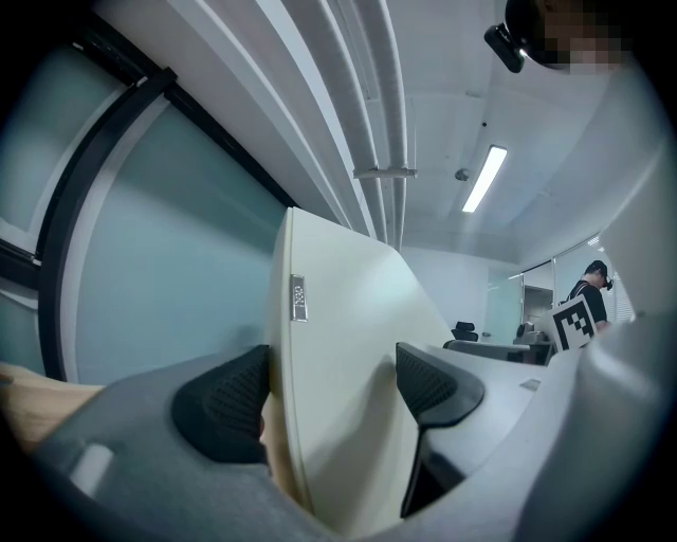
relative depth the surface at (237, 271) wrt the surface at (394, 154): 0.121m
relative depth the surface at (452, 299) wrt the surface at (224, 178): 1.977m
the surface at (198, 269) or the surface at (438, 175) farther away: The surface at (438, 175)
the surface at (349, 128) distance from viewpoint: 0.696m
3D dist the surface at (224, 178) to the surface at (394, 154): 0.984m
